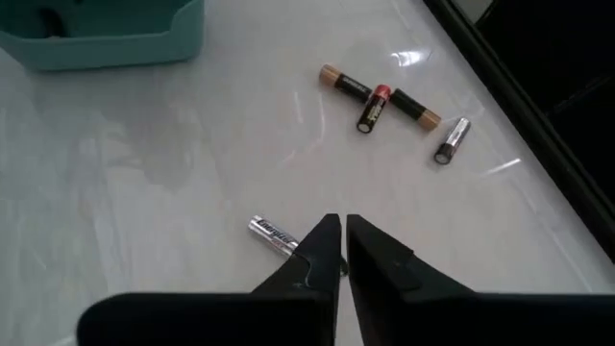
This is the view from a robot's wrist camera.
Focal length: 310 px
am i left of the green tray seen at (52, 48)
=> No.
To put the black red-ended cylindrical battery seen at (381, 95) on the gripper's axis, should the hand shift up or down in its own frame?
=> You'd move up.
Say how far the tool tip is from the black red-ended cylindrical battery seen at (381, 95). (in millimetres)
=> About 193 mm straight-line.
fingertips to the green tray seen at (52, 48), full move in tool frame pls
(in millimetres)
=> The hand-frame displacement from the fingertips to the green tray seen at (52, 48) is 186 mm left, 62 mm up and 131 mm forward.
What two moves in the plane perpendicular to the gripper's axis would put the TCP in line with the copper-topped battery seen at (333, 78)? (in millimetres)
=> Move the gripper 10 mm right and 39 mm up.
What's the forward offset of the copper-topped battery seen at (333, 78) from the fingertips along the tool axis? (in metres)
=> Still 0.191 m.
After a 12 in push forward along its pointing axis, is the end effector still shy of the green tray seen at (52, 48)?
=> No.
